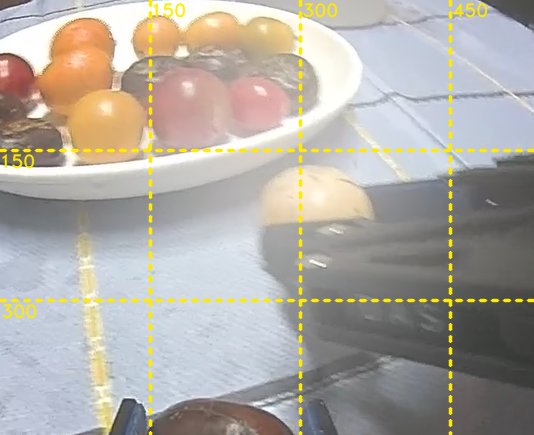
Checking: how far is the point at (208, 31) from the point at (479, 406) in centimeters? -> 26.9 centimeters
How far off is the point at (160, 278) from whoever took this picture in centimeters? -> 18.6 centimeters
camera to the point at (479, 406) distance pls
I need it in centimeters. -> 14.7 centimeters
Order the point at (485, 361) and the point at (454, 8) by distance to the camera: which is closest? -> the point at (485, 361)
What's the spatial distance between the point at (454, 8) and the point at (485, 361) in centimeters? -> 53.4 centimeters
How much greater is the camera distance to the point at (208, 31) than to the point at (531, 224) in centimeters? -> 21.7 centimeters
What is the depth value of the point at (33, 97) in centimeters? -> 29.4 centimeters
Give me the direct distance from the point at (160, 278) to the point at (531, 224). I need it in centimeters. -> 13.5 centimeters
